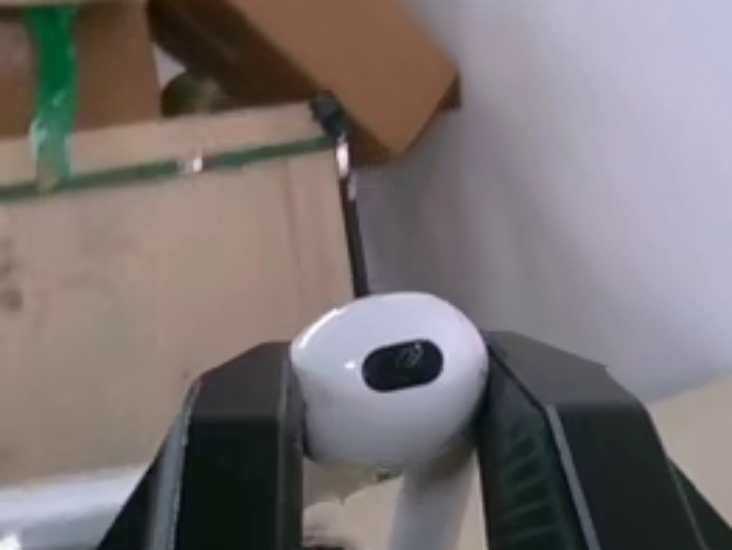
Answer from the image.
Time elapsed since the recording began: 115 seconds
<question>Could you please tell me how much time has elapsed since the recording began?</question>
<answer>115 seconds have elapsed since the recording began.</answer>
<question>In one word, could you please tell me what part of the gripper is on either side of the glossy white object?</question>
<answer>Fingers</answer>
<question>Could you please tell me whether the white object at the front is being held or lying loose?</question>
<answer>Being held</answer>
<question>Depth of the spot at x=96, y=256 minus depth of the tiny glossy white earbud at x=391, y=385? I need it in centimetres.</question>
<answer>96.5</answer>
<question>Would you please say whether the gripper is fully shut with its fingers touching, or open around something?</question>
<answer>Open around an object</answer>
